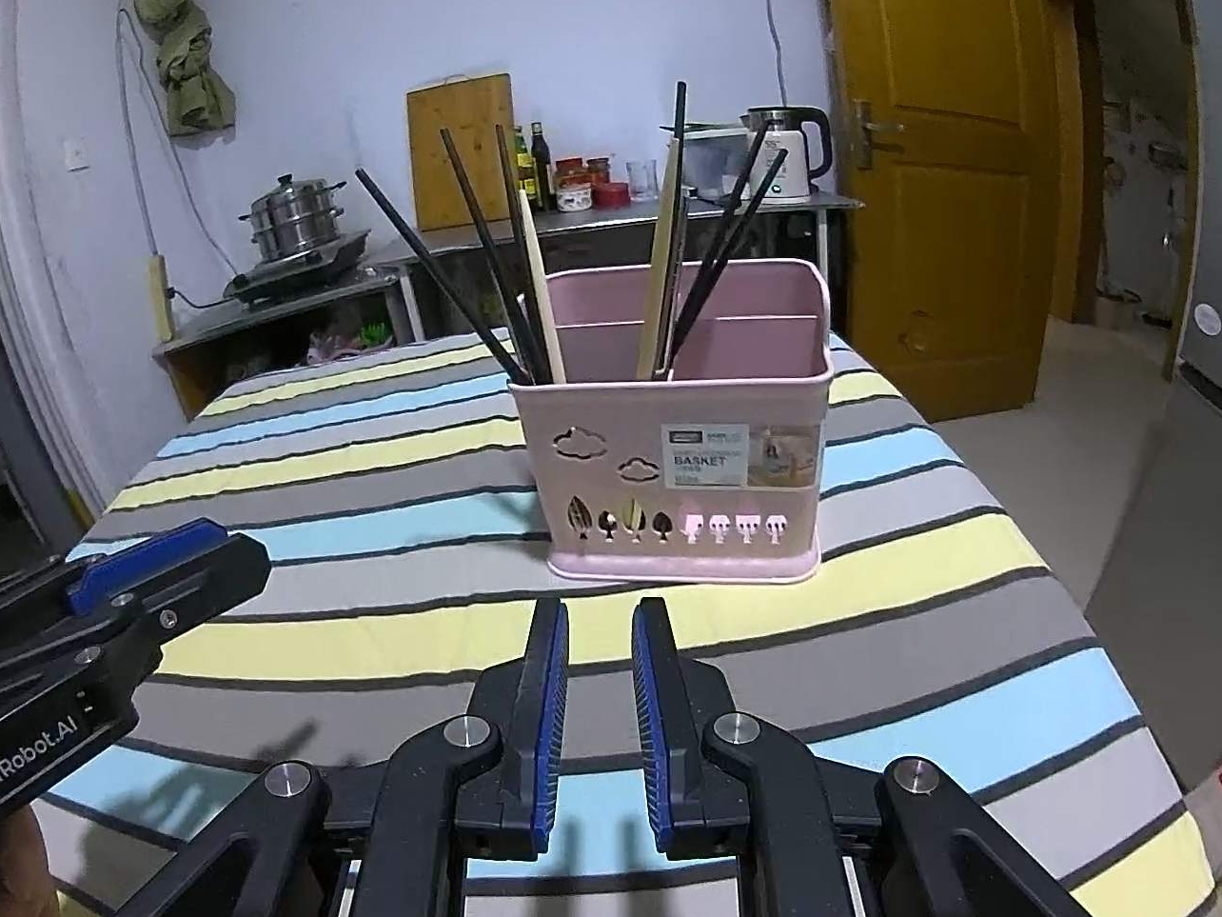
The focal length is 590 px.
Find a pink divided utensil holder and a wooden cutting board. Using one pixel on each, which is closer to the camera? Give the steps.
Pink divided utensil holder: at (691, 477), depth ≈ 26.5 cm
Wooden cutting board: at (468, 108), depth ≈ 139.7 cm
Depths: 26.5 < 139.7
Closer: pink divided utensil holder
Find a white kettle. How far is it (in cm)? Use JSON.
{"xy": [786, 120], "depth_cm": 112.2}
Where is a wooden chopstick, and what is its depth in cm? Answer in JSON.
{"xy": [505, 361], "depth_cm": 27.3}
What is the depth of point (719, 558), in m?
0.29
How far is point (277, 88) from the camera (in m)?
1.32
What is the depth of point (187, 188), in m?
1.31
